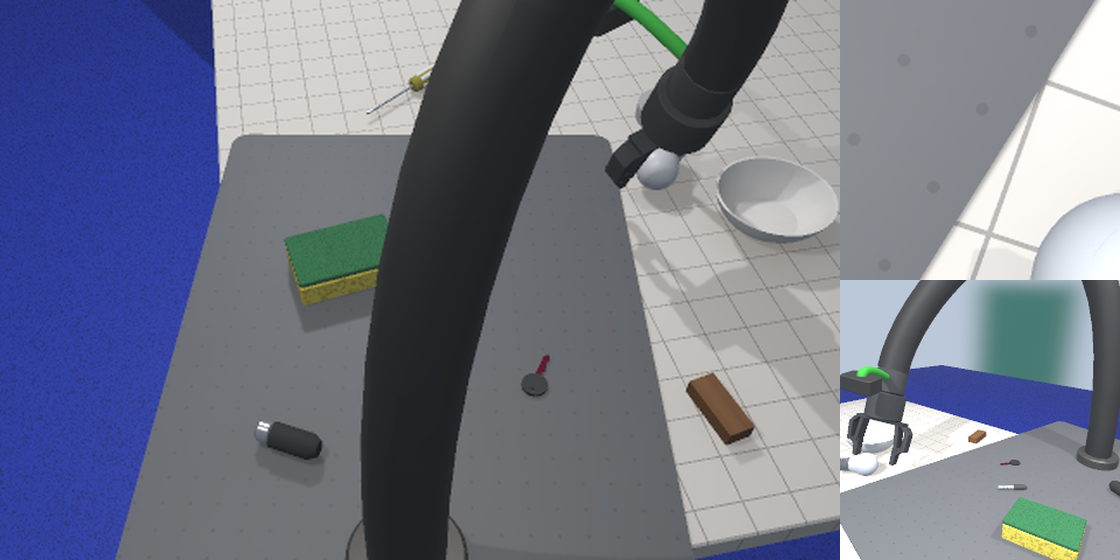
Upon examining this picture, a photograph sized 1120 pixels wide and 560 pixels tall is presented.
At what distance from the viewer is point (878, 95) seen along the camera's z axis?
0.179 m

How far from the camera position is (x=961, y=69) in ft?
0.591

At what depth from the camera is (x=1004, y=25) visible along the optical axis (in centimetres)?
18.0

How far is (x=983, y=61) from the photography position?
0.593ft

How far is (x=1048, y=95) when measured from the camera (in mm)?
186
